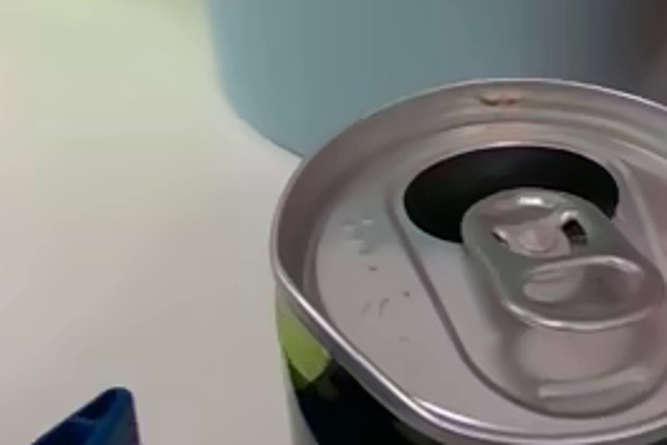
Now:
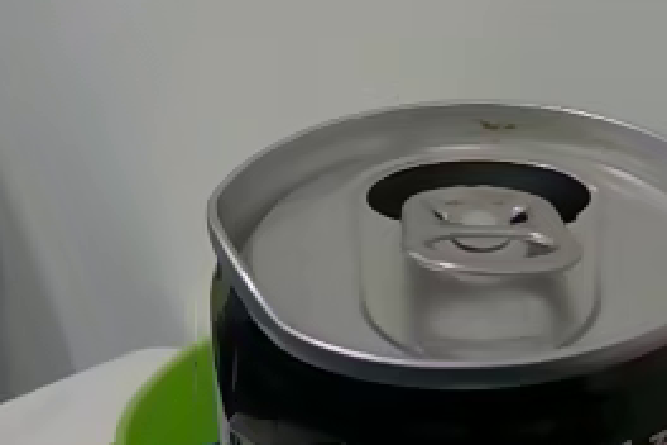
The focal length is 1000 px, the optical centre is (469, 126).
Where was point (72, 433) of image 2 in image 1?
out of view
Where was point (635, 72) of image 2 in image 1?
out of view
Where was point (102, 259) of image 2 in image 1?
out of view
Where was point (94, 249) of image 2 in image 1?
out of view
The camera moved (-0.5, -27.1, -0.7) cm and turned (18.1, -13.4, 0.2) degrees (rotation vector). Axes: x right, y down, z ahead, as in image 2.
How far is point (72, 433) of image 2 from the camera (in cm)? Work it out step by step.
Match in image 1: out of view, so can't triangulate
Depth by eye ~ 77.1 cm
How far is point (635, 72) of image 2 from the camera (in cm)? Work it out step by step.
Match in image 1: out of view, so can't triangulate
Depth by eye ~ 34.7 cm
